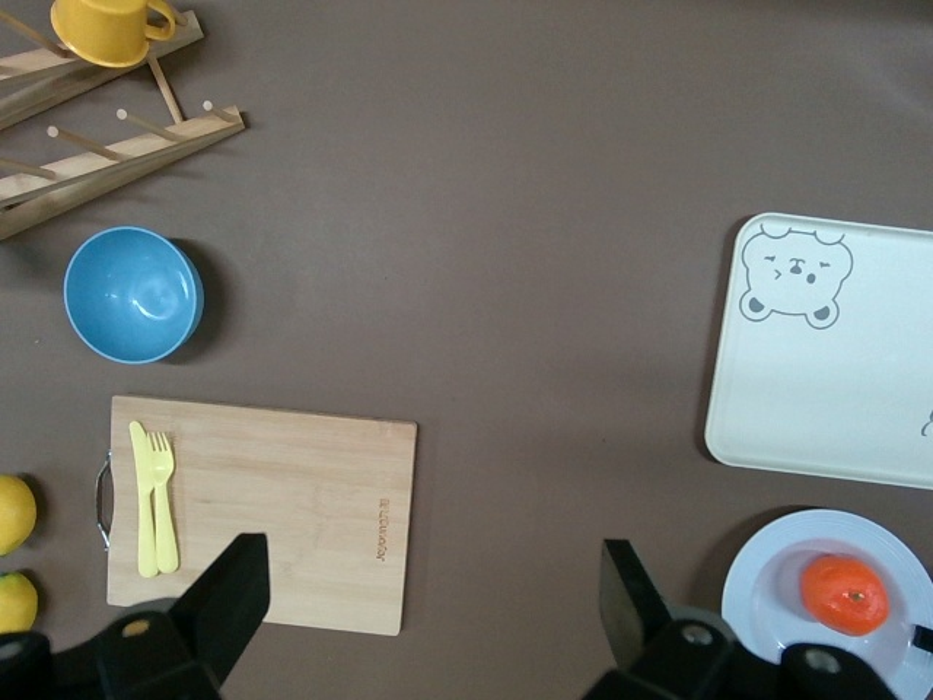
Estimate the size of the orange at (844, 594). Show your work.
Actual size ≈ 7.7 cm
Opposite edges: (844, 556), (844, 633)
Size in the image = 633 - 556 = 77 px
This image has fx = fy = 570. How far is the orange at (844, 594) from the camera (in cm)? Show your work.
Depth = focal length * actual size / size in the image = 570 * 7.7 / 77 = 57.0 cm
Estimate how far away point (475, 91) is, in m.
0.574
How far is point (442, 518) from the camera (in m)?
0.616
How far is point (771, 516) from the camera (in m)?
0.610
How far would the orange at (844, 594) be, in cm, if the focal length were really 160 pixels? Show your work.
Depth = focal length * actual size / size in the image = 160 * 7.7 / 77 = 16.0 cm
